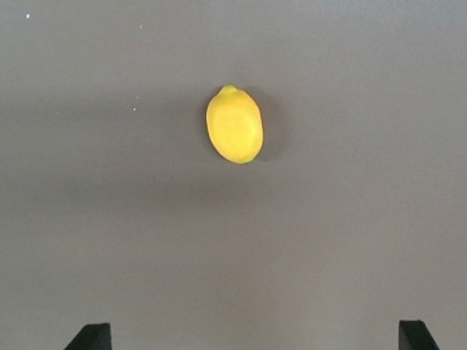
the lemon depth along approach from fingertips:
38.2 centimeters.
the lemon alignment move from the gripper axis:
Left 4.6 centimeters, up 6.0 centimeters.
